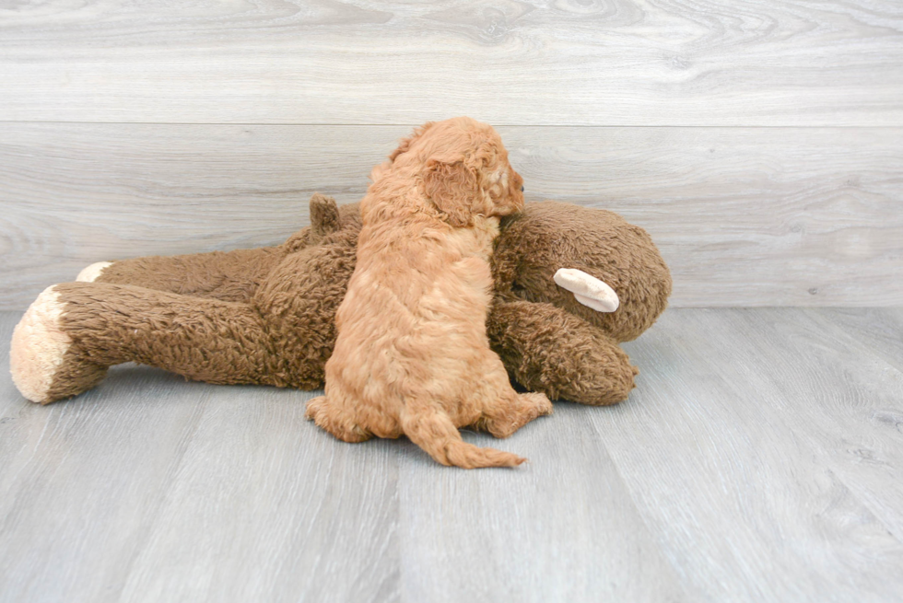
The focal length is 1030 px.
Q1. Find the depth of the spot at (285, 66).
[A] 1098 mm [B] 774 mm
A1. [A] 1098 mm

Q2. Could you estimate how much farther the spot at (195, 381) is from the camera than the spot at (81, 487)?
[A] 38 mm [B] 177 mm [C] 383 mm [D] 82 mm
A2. [B] 177 mm

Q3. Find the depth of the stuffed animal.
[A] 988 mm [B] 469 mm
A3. [A] 988 mm

